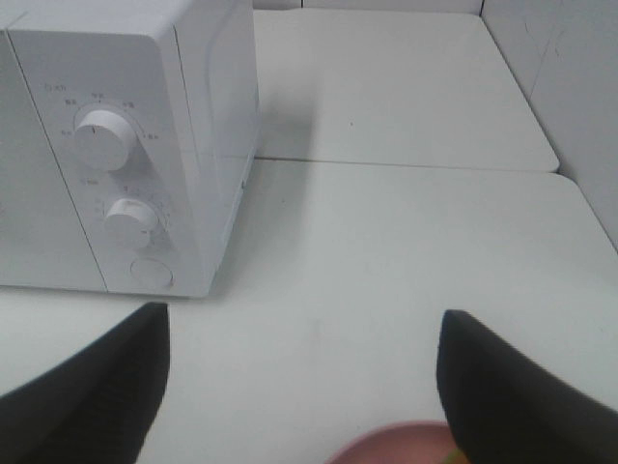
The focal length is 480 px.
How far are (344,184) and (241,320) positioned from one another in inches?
8.60

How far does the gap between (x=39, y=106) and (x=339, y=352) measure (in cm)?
28.5

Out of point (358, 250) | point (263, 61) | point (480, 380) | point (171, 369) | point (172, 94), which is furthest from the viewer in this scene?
point (263, 61)

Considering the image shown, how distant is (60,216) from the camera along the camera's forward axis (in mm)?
381

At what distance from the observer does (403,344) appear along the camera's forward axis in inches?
16.00

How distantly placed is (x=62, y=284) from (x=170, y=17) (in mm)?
263

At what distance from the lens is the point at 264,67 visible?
0.798 m

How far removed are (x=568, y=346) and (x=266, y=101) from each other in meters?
0.500

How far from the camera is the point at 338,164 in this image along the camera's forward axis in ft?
1.967

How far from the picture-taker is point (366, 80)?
767mm

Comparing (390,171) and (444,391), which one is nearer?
(444,391)

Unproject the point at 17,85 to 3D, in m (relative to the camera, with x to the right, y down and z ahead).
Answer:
(-0.186, -0.082, 0.311)

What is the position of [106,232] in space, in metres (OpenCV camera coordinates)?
(-0.153, 0.014, 0.367)

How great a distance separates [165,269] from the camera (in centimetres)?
41.1

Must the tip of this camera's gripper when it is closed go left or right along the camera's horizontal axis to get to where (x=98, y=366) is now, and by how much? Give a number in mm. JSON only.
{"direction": "left", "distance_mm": 36}

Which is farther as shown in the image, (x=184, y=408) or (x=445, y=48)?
(x=445, y=48)

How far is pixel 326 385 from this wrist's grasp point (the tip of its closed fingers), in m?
0.277

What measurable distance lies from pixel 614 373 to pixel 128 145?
40.5 cm

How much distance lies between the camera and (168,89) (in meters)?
0.307

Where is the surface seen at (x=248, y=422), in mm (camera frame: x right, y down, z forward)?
(-45, 152, 356)

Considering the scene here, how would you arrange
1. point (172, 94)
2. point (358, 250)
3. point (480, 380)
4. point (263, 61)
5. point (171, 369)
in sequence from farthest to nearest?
point (263, 61)
point (358, 250)
point (171, 369)
point (172, 94)
point (480, 380)

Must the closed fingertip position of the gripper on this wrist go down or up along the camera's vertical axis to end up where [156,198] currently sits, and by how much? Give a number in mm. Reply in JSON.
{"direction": "up", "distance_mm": 43}

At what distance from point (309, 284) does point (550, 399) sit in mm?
378

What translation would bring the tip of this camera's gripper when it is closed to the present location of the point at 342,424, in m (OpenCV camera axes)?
(0.024, 0.122, 0.234)

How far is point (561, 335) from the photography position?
0.413m

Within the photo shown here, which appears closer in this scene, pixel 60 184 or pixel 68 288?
pixel 60 184

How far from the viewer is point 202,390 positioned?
376 mm
